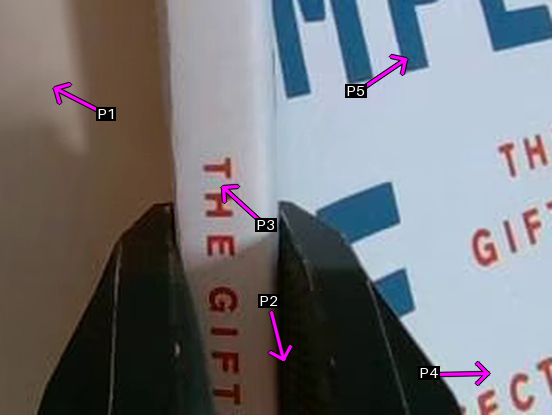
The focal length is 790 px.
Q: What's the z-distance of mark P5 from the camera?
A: 0.154 meters.
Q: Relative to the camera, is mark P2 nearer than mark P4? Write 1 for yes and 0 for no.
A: 1
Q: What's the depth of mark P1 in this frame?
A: 0.116 meters.
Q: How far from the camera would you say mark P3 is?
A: 0.088 meters.
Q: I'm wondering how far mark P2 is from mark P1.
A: 0.055 meters.
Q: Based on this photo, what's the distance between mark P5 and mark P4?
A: 0.059 meters.
